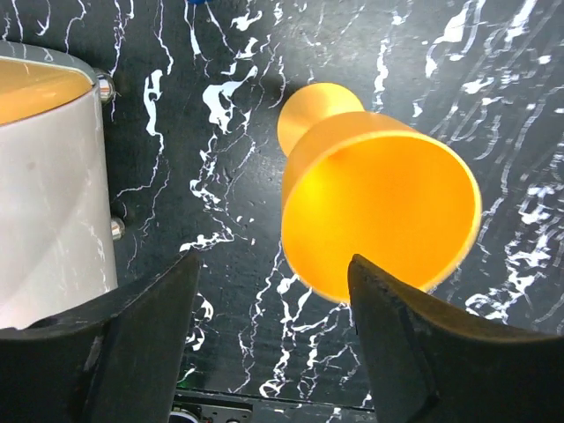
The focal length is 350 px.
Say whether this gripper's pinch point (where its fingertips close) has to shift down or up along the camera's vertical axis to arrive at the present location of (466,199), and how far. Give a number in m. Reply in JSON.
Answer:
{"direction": "up", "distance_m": 0.025}

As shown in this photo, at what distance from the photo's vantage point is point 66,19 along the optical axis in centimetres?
24.6

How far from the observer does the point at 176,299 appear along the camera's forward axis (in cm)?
11.6

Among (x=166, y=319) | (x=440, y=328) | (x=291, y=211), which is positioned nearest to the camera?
(x=440, y=328)

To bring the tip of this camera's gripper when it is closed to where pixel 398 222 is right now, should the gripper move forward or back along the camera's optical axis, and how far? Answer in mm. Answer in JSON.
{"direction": "forward", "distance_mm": 35}

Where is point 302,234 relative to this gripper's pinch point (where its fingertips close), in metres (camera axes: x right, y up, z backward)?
(0.015, 0.009, -0.021)

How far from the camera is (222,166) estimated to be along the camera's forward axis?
302 mm

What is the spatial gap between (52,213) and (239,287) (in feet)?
0.77

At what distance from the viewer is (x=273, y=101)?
278 mm

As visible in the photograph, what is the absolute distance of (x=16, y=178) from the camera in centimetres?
12.5

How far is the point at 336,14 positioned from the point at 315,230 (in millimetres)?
169

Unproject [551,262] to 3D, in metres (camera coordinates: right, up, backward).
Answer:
(0.291, -0.051, -0.361)

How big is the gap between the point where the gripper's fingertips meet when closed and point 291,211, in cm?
2.2

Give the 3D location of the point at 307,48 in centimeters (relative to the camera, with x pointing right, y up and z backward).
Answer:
(2.4, 12.5, -26.0)

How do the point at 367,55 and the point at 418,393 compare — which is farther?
the point at 367,55

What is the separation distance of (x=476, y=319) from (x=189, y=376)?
42.1 centimetres

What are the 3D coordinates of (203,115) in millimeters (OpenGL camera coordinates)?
(-59, 80, -280)

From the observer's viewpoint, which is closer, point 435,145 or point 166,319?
point 166,319

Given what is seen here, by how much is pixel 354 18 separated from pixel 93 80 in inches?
7.28

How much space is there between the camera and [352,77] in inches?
10.67

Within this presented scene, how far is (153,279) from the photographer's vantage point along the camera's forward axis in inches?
4.18

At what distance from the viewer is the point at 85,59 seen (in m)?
0.26

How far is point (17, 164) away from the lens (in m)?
0.12

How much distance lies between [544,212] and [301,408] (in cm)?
37.2

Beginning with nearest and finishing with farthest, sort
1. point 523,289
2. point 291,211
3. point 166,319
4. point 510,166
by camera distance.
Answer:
point 166,319, point 291,211, point 510,166, point 523,289

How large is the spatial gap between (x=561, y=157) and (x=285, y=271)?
0.28m

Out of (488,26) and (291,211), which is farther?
(488,26)
